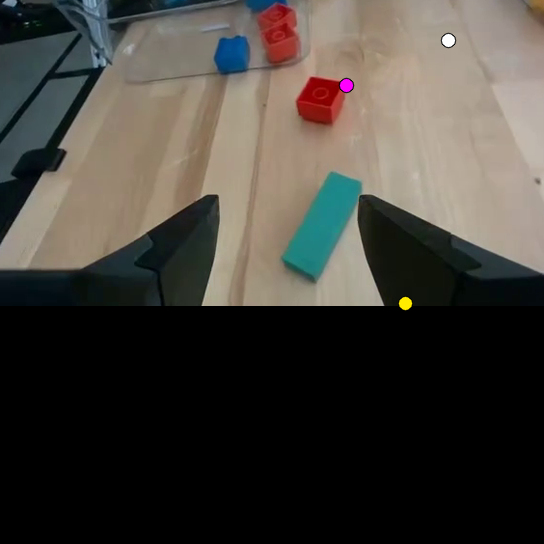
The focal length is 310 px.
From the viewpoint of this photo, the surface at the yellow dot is 0.08 metres away.
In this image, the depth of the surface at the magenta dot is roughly 0.30 metres.
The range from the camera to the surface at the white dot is 0.30 metres.
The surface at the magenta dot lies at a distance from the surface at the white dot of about 0.11 metres.
